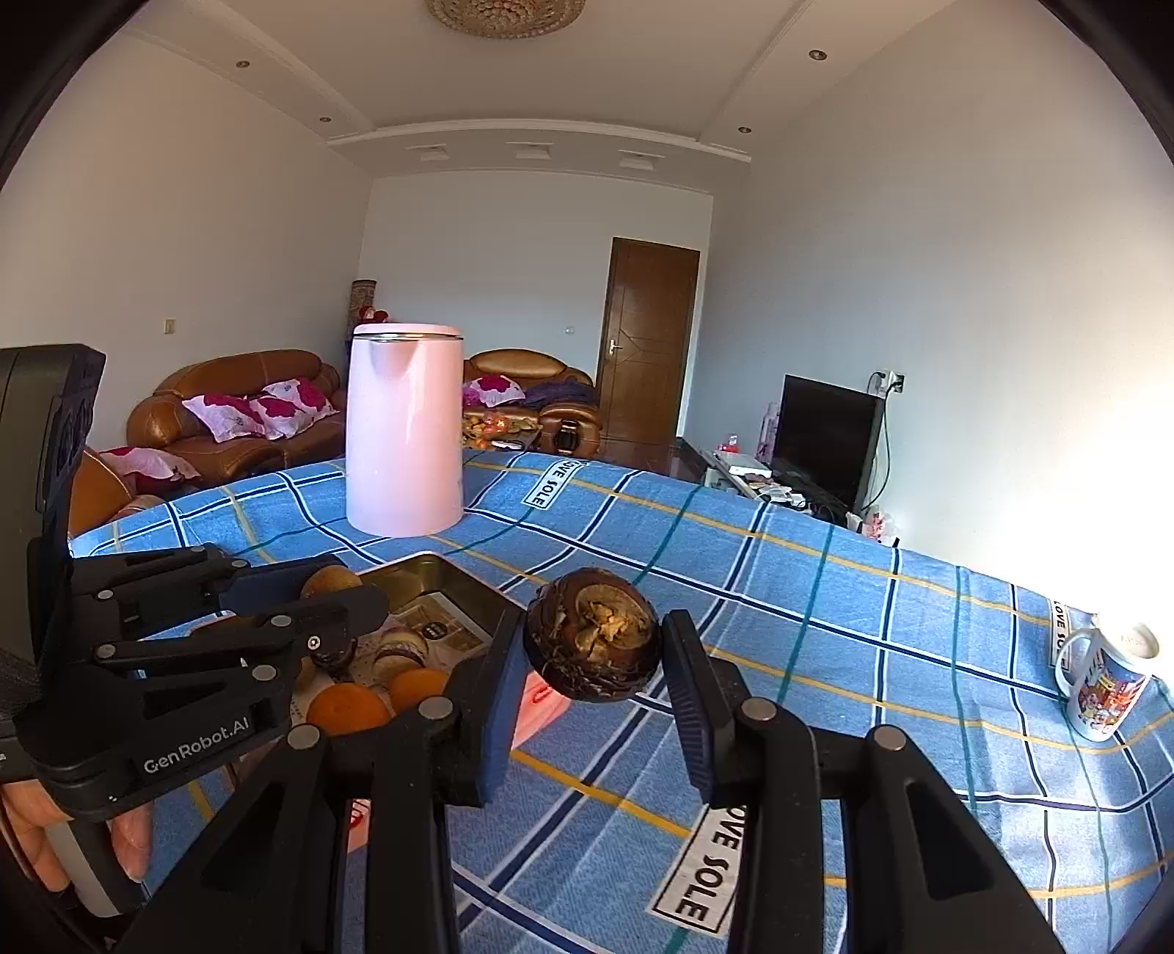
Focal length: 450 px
- Set the gripper width for the dark wrinkled fruit: how wide is it? Answer in cm. Round it. Say it as you would aloud.
- Three centimetres.
- What depth would a depth sensor at the camera report for the dark wrinkled fruit? Answer in cm. Round it. Say it as you would aloud.
- Ten centimetres.
